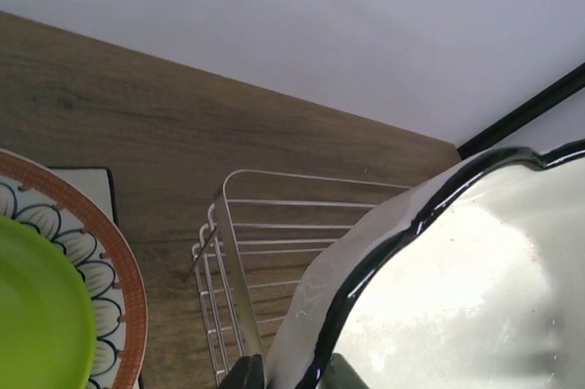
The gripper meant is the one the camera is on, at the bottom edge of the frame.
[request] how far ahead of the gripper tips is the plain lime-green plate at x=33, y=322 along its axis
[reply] 4.0 inches.
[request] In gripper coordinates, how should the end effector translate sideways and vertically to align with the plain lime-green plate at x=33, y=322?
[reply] Left by 5.7 inches / down by 2.4 inches.
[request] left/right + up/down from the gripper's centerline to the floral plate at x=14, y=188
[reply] Left by 6.6 inches / up by 0.1 inches.
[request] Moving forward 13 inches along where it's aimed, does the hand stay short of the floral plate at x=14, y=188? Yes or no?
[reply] No.
